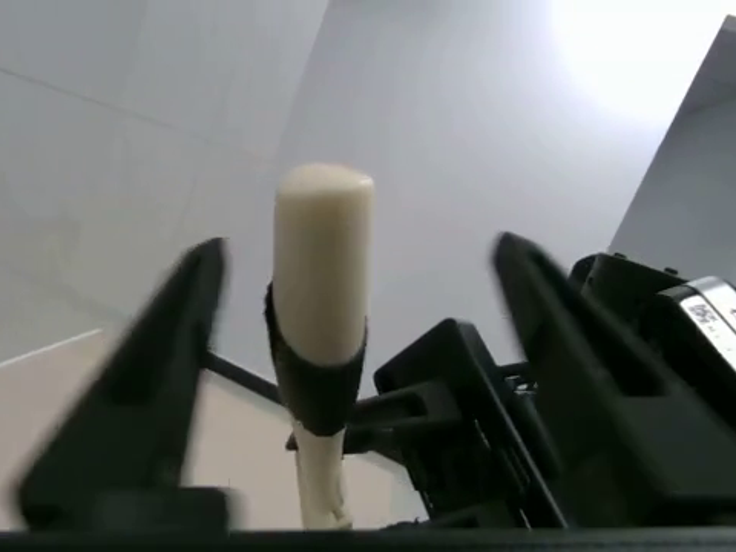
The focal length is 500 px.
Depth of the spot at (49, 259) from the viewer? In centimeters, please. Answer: It's roughly 72.1cm from the lens.
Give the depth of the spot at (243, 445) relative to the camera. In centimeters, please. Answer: Somewhere near 77.8cm.
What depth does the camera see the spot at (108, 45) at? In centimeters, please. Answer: Roughly 65.6cm.
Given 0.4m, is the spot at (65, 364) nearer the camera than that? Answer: No
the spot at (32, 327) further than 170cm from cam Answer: No
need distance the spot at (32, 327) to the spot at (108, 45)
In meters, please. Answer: About 0.442m, straight-line.
